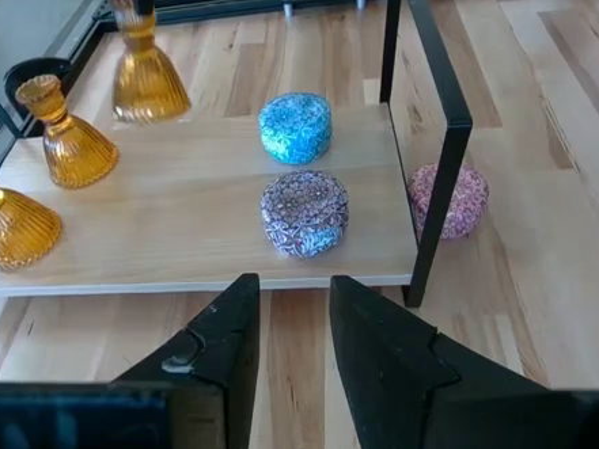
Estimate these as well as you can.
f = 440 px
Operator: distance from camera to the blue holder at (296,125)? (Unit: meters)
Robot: 0.364
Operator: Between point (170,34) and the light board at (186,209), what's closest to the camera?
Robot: light board at (186,209)
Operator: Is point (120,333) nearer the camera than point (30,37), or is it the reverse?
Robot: point (120,333)
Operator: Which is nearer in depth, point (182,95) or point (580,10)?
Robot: point (182,95)
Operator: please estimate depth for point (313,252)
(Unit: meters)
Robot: 0.314
